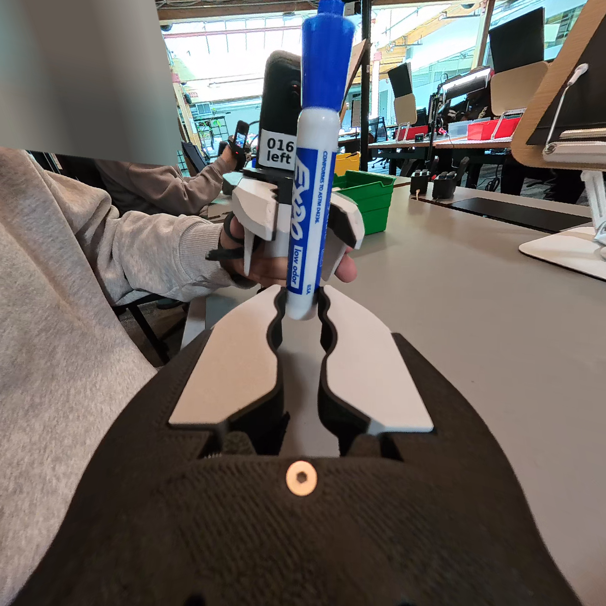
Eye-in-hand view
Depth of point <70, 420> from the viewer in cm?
20.5
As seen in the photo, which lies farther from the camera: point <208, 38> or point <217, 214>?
point <208, 38>
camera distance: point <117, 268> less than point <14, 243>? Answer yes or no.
no
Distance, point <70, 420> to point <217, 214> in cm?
77.7
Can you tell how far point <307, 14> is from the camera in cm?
480.0
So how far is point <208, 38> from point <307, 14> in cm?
195.8
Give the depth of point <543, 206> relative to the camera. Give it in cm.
54.5
